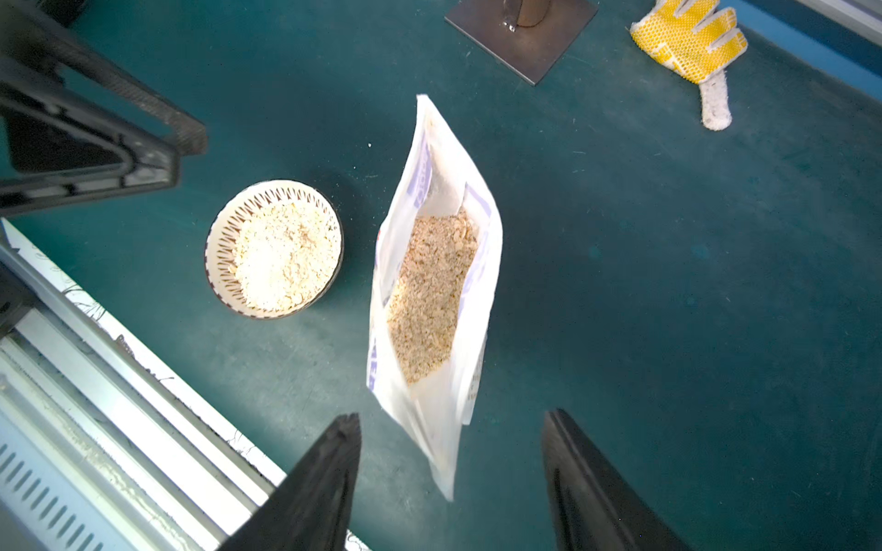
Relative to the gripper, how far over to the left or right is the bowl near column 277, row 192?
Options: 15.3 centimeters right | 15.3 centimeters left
15.3 centimeters left
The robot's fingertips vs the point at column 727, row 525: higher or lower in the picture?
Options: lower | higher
higher
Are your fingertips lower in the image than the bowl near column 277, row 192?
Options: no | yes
yes
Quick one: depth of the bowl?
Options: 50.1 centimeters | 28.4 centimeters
28.4 centimeters
